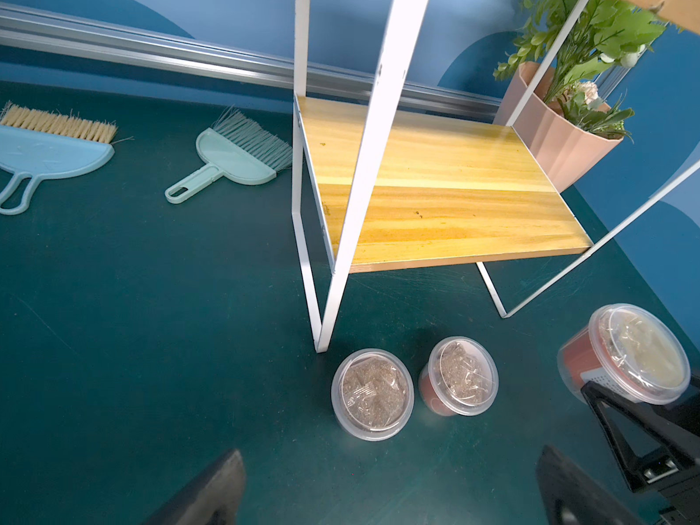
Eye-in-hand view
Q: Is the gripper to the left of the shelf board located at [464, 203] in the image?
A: yes
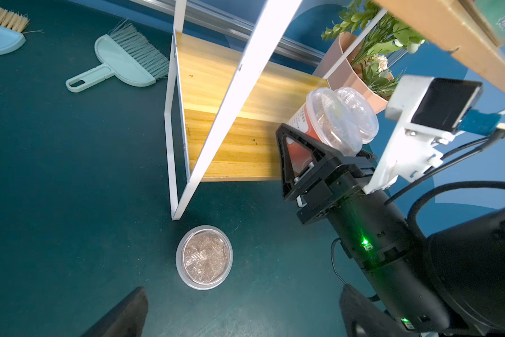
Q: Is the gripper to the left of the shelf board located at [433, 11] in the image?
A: yes
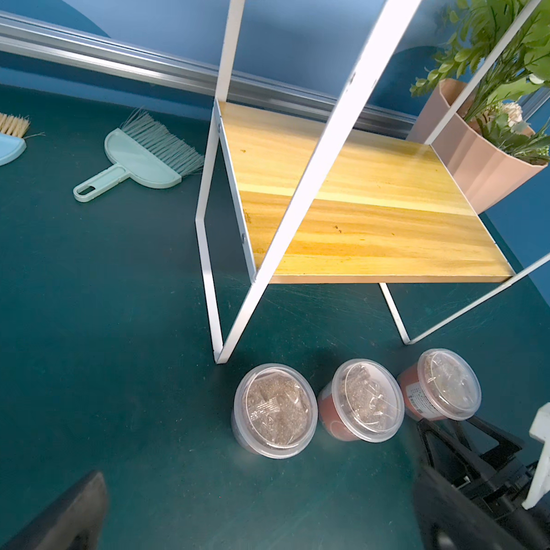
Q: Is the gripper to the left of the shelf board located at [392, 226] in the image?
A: yes
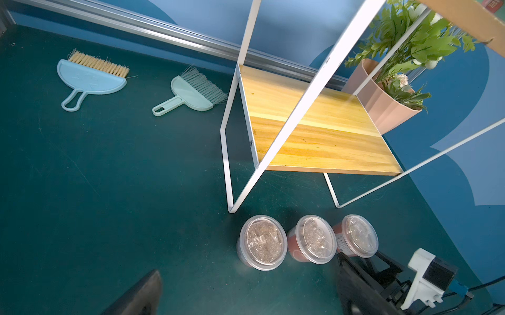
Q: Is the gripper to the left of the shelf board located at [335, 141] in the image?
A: yes
